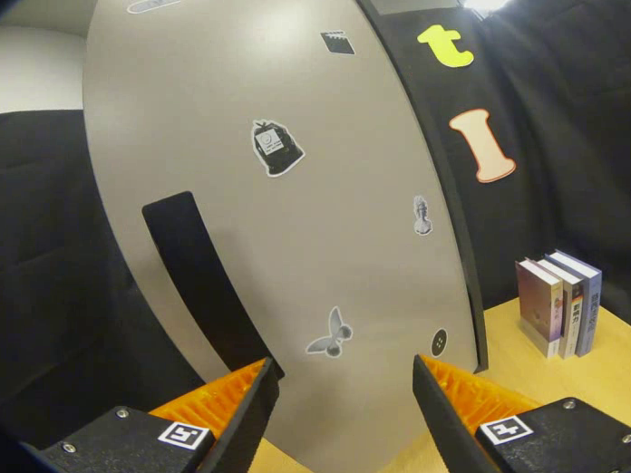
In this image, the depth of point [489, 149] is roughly 33 in.
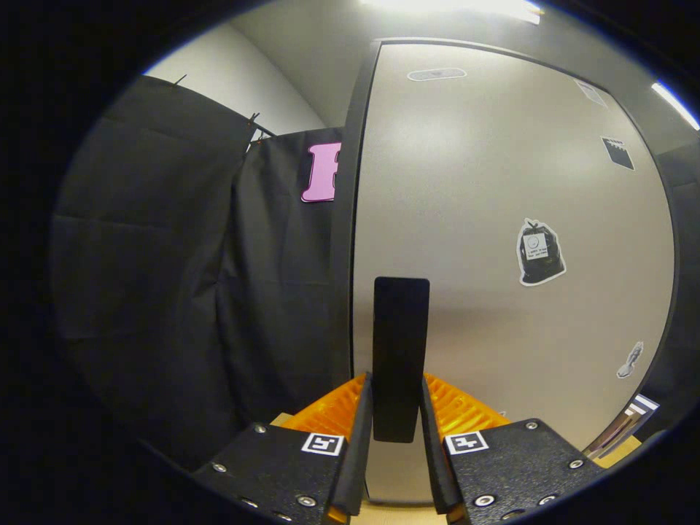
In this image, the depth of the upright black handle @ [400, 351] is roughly 5 in.
